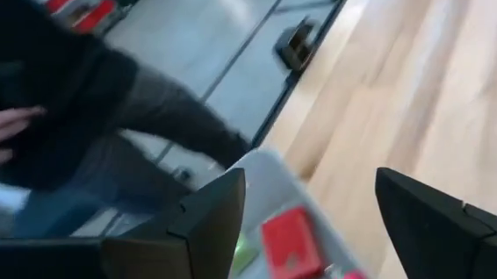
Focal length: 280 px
Compute the lateral displacement of the red block seen at x=290, y=243 from the center of the fingertips. (in centimeters)
=> The left/right gap between the gripper fingers and the red block seen at x=290, y=243 measures 0.4 cm left.
How much further along its pointing direction must the tool tip go to reach the level of the red block seen at x=290, y=243 in centimeters?
=> Moving straight along its axis, the tool tip reaches the level of the red block seen at x=290, y=243 after 9.1 cm.
